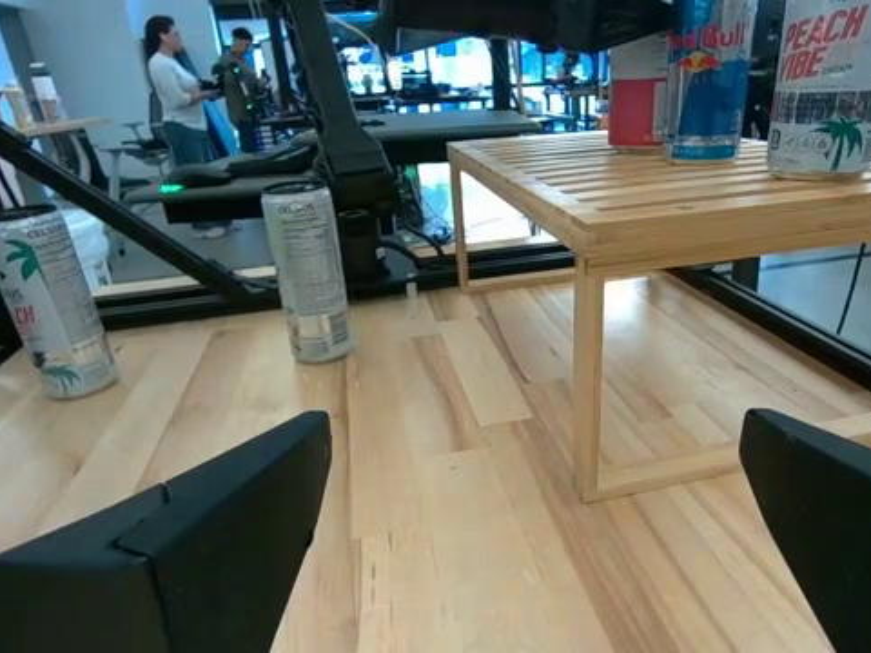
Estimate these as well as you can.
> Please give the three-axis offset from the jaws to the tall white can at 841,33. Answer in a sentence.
Your fingertips get to the tall white can at 841,33 if you move the hand 173 mm right, 94 mm up and 241 mm forward.
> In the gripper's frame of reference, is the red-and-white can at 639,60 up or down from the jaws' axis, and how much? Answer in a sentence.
The gripper's vertical error to the red-and-white can at 639,60, expressed in its own frame, is 91 mm up.
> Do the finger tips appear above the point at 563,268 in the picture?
No.
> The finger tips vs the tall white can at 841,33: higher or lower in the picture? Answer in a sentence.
In the picture, the finger tips appear lower than the tall white can at 841,33.
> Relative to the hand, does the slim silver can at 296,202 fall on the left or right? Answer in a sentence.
With respect to the fingers, the slim silver can at 296,202 is located on the left.
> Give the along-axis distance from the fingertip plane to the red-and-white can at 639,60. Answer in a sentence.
In the gripper's forward direction, the gap from the tips to the red-and-white can at 639,60 measures 394 mm.
